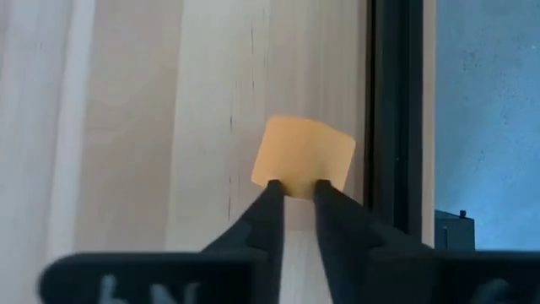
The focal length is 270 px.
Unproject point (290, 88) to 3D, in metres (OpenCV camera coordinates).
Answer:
(0.010, -0.030, 0.127)

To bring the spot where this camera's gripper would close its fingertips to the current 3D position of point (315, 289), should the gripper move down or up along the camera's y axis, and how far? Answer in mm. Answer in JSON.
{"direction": "down", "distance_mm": 45}

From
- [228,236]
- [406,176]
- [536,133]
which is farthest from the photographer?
[536,133]

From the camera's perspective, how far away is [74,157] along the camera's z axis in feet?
0.416

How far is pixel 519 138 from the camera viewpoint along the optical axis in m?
0.770

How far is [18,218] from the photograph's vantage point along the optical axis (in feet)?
0.414

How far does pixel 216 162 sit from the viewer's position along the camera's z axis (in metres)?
0.125

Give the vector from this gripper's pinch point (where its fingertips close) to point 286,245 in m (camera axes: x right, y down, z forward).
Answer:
(-0.002, 0.024, 0.014)

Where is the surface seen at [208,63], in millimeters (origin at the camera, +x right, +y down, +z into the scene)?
(-28, -41, 128)

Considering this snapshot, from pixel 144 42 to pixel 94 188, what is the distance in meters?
0.072

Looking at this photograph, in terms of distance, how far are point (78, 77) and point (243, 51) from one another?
0.079 metres

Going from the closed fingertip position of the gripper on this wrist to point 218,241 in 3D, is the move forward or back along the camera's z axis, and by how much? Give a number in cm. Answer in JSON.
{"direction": "back", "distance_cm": 4.7}

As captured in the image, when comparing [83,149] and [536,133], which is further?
[536,133]

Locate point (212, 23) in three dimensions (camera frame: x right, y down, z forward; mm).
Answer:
(-27, -61, 128)

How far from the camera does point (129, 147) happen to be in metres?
0.127

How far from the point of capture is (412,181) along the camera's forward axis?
11.5 cm

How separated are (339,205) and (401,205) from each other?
5.1 centimetres

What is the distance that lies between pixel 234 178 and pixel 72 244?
0.268 feet

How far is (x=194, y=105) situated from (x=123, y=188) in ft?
0.166

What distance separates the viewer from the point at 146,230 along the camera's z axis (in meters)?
0.124

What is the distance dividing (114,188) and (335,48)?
4.80 inches

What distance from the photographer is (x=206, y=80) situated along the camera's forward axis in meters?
0.127

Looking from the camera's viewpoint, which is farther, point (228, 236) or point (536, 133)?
point (536, 133)

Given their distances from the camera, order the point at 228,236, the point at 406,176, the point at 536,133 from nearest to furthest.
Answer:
the point at 228,236 < the point at 406,176 < the point at 536,133

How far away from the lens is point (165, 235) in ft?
0.407

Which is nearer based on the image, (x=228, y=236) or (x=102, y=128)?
(x=228, y=236)

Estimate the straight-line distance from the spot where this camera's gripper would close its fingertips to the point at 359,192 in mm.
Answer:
35
